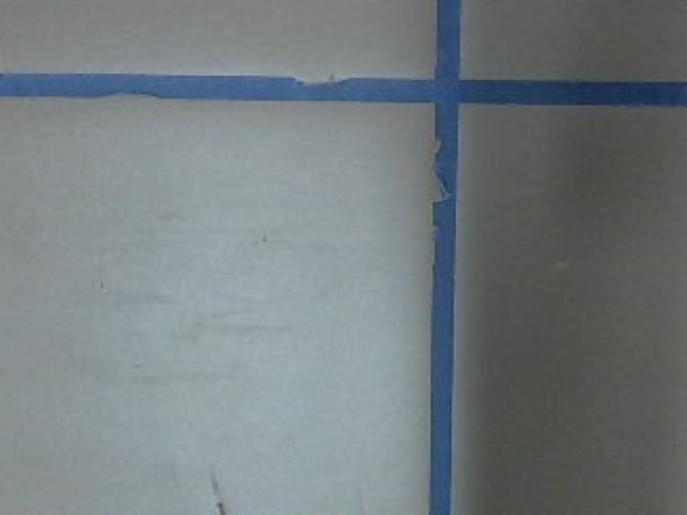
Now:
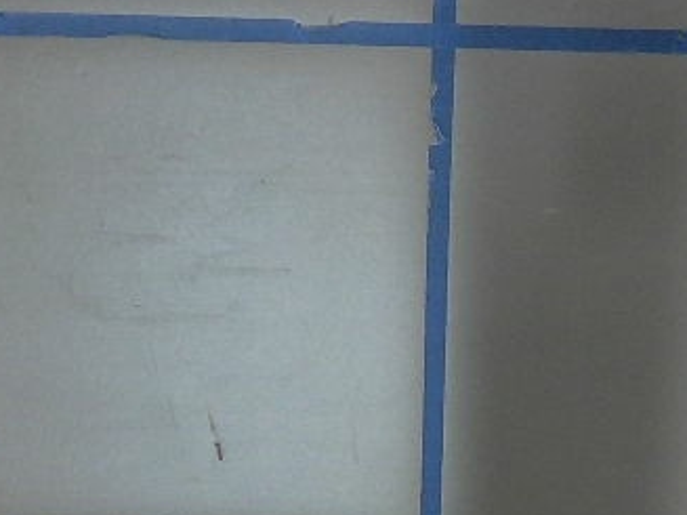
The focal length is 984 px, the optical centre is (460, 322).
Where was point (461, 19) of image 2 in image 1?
[464, 74]
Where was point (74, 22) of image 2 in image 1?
[72, 82]
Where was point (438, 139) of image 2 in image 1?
[442, 195]
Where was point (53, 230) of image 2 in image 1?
[52, 291]
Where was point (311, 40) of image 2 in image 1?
[312, 98]
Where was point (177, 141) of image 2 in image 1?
[177, 201]
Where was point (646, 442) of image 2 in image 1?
[658, 498]
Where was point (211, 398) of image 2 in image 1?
[213, 458]
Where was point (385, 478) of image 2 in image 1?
out of view
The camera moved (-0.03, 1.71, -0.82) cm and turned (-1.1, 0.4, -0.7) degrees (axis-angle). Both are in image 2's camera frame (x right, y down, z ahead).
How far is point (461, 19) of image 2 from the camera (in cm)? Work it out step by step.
Same point in image 1: (464, 74)
Lens distortion: small
Corrected for the turn = (464, 74) rotated by (1.1, -0.4, 0.7) degrees = (460, 54)
Disparity in y = 54 - 19 = 35 px
Pixels from centre = 54 - 322 = -268 px
Depth = (focal length · move down - pixels from centre · move ahead) / disparity = (984 · 1.71 - (-268) · (-0.82)) / 35 = (1682.64 - 219.76) / 35 = 1462.88 / 35 = 41.8 cm
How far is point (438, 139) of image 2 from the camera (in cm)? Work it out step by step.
Same point in image 1: (442, 195)
Lens distortion: small
Corrected for the turn = (442, 195) rotated by (1.1, -0.4, 0.7) degrees = (437, 175)
Disparity in y = 175 - 139 = 36 px
Pixels from centre = 175 - 322 = -147 px
Depth = (focal length · move down - pixels from centre · move ahead) / disparity = (984 · 1.71 - (-147) · (-0.82)) / 36 = (1682.64 - 120.54) / 36 = 1562.1 / 36 = 43.4 cm
